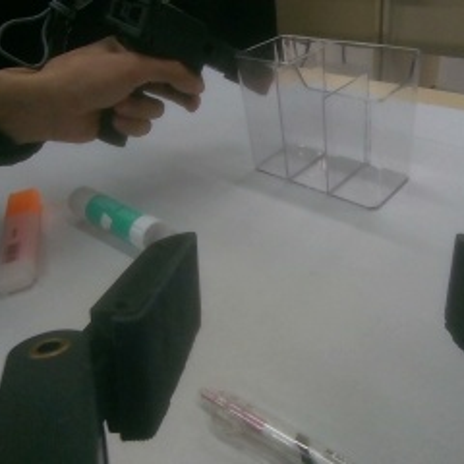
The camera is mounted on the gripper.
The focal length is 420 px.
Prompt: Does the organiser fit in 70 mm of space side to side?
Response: no

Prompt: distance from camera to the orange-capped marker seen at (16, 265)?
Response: 285 mm

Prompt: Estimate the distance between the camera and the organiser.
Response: 289 mm

